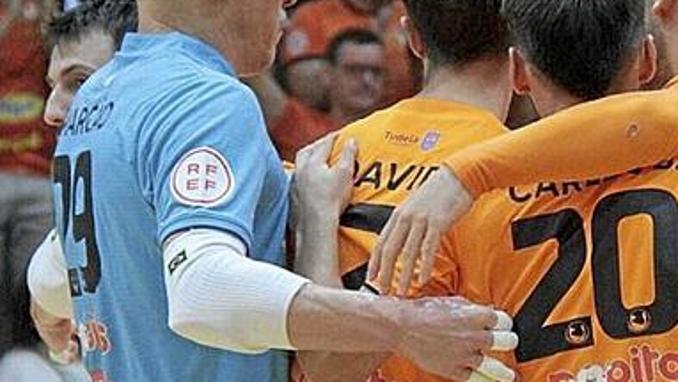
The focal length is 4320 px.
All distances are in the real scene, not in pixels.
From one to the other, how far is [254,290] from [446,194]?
706 mm

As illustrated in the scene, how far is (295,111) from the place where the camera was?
18.5m

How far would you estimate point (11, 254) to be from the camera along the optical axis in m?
18.7

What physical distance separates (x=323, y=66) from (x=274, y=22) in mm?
10759

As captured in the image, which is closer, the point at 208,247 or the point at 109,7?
the point at 208,247

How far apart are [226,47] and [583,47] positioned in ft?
2.20

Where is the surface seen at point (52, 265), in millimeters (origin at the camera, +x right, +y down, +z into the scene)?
(-593, 154, 8961)

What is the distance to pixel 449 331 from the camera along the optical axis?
724cm

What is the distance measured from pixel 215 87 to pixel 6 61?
37.1 feet

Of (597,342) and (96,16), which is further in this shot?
(96,16)

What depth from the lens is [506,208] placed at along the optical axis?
808 cm

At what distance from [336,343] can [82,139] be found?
3.02 ft

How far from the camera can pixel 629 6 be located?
8122mm

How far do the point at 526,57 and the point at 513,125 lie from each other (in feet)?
10.9

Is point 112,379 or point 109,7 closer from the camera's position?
point 112,379

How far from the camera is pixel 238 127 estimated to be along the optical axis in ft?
24.8

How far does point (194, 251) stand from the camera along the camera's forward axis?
7.18m

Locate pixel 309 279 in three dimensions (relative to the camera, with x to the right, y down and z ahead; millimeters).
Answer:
(-52, 158, 7677)

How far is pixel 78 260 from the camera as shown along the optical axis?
26.0 ft

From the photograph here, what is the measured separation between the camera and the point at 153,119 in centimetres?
759

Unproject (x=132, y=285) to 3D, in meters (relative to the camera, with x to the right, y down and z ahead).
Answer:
(-0.37, 0.17, 7.70)
